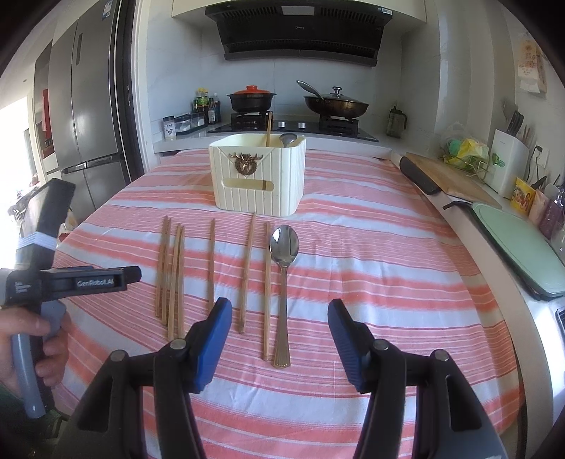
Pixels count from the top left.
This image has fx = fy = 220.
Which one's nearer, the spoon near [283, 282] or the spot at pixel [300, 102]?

The spoon near [283, 282] is closest.

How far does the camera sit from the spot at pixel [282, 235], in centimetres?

Estimated at 30.5 centimetres.

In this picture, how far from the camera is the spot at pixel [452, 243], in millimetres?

I'd estimate 323 millimetres.

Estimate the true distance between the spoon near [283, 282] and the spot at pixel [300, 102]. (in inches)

~49.1 inches

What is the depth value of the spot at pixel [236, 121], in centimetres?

93.4 centimetres or so.

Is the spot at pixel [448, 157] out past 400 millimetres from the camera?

Yes.

